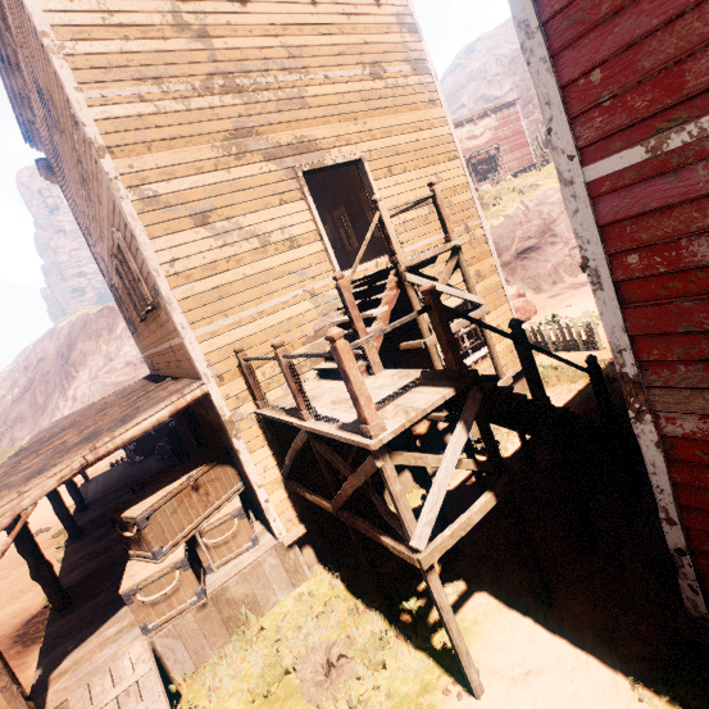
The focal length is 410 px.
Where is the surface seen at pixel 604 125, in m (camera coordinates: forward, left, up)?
(2.61, -1.66, 1.53)

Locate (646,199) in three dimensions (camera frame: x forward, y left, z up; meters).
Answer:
(2.61, -1.93, 1.03)

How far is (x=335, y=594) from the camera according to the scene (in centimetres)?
727

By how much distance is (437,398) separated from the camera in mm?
4526

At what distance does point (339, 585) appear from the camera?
7334 millimetres

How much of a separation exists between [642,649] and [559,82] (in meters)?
5.72

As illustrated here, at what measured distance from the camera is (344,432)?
4649 mm

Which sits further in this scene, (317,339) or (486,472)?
(317,339)

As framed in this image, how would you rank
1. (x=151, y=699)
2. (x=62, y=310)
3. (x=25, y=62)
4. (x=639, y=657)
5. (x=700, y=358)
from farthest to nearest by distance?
(x=62, y=310) → (x=25, y=62) → (x=151, y=699) → (x=639, y=657) → (x=700, y=358)

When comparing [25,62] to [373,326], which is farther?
[25,62]

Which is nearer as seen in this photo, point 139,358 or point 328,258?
point 328,258

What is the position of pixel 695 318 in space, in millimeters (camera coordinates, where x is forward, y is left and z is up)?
(2684, -2287, 247)

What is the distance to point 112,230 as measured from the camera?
8057mm

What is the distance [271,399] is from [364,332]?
7.88 feet

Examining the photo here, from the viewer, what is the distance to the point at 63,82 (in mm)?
6102

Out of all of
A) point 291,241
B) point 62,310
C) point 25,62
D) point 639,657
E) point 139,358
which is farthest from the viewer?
point 62,310

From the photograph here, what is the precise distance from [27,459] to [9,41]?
9.15m

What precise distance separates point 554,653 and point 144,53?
34.5 feet

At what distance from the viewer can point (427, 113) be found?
9800mm

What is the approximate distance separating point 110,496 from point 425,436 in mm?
11468

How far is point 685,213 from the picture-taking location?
2488mm

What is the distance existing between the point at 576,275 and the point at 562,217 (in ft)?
12.7

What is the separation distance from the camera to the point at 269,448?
25.0ft
